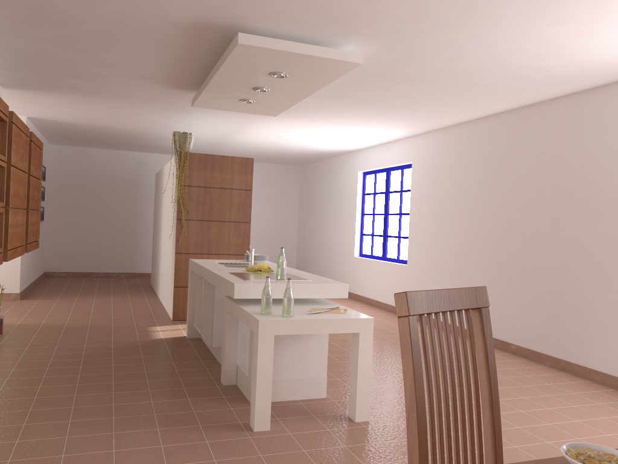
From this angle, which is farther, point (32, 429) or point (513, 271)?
point (513, 271)

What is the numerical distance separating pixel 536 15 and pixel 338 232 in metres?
6.70

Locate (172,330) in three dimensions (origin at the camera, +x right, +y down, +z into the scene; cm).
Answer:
(-147, 106, 577)

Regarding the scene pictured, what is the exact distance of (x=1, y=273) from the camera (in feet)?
23.7

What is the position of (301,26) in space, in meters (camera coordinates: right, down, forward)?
(-0.05, -1.34, 3.50)

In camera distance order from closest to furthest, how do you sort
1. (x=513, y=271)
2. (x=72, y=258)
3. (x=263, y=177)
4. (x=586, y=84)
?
(x=586, y=84)
(x=513, y=271)
(x=72, y=258)
(x=263, y=177)

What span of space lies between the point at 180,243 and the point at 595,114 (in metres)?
4.49

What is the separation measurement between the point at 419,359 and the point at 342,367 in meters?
3.48

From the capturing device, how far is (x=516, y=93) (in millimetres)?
4931

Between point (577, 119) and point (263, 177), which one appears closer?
point (577, 119)

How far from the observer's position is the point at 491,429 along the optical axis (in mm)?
1370

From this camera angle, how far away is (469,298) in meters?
1.38

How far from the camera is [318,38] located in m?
3.72

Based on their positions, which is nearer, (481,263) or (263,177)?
(481,263)

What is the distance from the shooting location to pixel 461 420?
4.31 ft

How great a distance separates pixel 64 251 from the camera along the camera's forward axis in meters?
10.2

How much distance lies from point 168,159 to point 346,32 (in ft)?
25.9

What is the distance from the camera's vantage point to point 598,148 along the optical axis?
4559mm

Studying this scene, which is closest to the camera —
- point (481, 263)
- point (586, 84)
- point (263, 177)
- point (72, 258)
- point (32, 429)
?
point (32, 429)

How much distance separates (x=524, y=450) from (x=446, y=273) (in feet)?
12.0

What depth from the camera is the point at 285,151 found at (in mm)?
9531

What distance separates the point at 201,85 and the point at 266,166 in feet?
21.0

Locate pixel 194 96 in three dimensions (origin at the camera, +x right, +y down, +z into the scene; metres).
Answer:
(-1.13, -1.33, 5.29)
